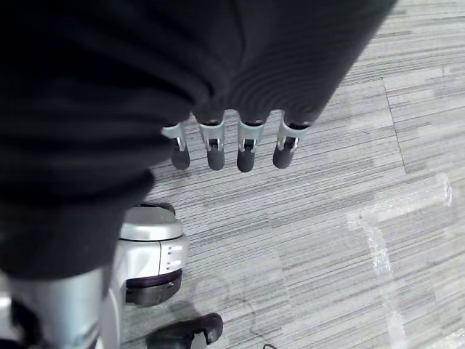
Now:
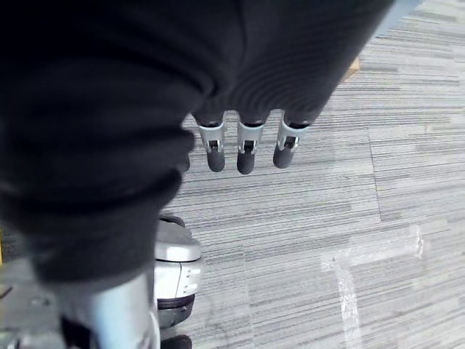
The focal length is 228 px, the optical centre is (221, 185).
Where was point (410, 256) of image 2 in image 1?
[439, 205]
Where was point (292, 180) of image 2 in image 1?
[309, 143]
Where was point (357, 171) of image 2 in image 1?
[376, 124]
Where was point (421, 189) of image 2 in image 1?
[444, 135]
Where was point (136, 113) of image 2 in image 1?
on the gripper
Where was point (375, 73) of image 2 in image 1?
hidden
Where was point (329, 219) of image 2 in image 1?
[352, 178]
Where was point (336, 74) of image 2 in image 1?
on the gripper
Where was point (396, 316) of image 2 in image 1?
[430, 267]
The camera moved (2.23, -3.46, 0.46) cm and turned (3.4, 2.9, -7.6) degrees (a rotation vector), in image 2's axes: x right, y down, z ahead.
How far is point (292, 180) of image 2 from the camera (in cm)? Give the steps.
Match in image 1: (309, 143)
Lens distortion: small
Without the rotation = (309, 143) rotated by (-3.4, -2.9, 7.6) degrees = (299, 168)
Parallax in y = 168 − 180 = -12 px
Pixels from centre = 168 − 185 = -17 px
Depth = (focal length × move down − pixels from centre × move ahead) ÷ parallax = (228 × (-3.46) − (-17) × 0.46) ÷ (-12) = (-788.88 − (-7.82)) ÷ (-12) = -781.06 ÷ (-12) = 65.1 cm
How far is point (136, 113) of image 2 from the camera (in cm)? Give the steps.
Match in image 1: it moves with the camera, so can't triangulate
Estimated depth ≈ 5.6 cm
